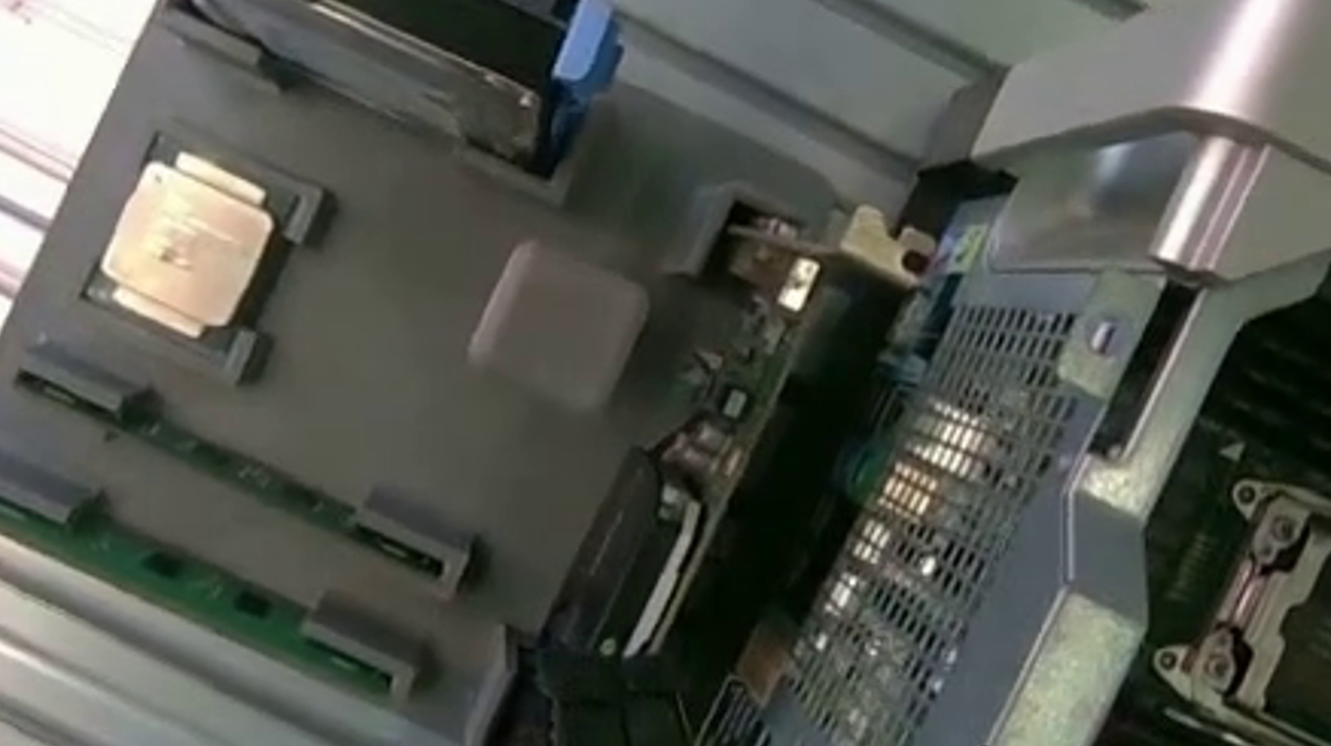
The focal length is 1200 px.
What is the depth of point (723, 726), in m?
0.350
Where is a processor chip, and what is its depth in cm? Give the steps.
Location: (193, 232)
Edges: (152, 322), (222, 173)
Size in the image = sqrt((222 - 152)**2 + (322 - 173)**2) = 165 px
Physical size ~ 4.9 cm
Depth = focal length * physical size / size in the image = 1200 * 4.9 / 165 = 35.6 cm
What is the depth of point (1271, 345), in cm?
36.2
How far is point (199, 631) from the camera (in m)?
0.373
